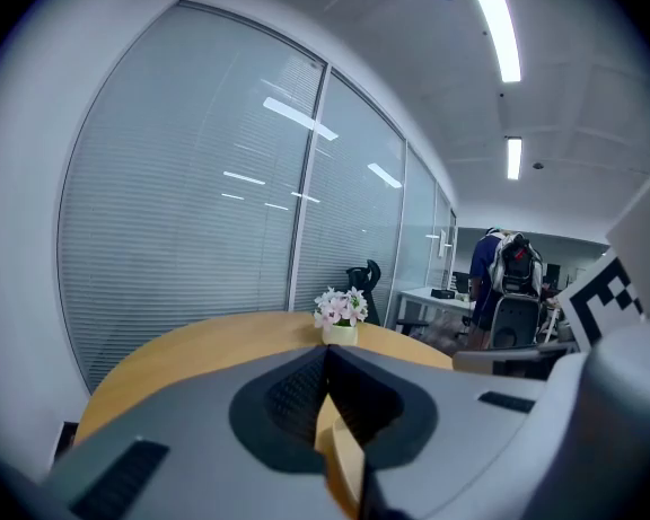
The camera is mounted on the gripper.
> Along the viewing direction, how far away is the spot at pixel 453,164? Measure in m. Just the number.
2.5
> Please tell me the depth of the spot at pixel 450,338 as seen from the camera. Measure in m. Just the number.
2.1
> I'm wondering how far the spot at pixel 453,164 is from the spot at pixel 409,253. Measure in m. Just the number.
2.4
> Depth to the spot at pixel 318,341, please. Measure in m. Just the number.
0.6
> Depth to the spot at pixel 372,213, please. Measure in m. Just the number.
1.2
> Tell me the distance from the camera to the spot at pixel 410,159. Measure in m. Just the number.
1.6
